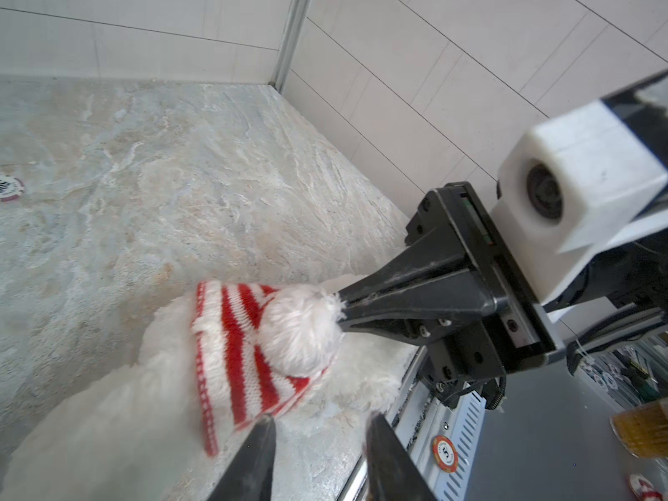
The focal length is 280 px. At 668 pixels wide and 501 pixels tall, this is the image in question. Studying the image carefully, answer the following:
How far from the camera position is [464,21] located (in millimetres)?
598

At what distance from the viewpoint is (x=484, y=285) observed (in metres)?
0.14

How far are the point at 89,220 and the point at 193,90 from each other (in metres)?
0.40

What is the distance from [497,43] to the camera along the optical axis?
1.910 ft

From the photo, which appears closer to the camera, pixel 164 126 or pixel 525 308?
pixel 525 308

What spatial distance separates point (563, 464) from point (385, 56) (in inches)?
32.61

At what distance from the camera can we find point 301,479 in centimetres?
27.8

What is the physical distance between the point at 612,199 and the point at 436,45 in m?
0.70

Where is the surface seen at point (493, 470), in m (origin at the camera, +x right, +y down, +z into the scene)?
(0.224, 0.290, 0.389)

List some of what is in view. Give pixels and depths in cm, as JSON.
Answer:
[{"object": "striped sweater", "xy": [236, 347], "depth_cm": 13.4}]

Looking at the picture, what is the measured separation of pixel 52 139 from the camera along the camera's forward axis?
38.2cm

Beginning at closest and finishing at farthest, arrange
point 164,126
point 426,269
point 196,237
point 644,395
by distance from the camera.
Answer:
point 426,269 < point 196,237 < point 164,126 < point 644,395

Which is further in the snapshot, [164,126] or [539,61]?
[539,61]

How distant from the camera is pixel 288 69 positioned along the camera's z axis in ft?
2.77

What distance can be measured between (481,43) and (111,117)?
69.6cm

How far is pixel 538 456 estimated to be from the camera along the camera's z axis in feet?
1.45

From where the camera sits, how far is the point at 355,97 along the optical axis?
0.77m

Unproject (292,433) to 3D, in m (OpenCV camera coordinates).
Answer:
(-0.047, 0.192, 0.300)
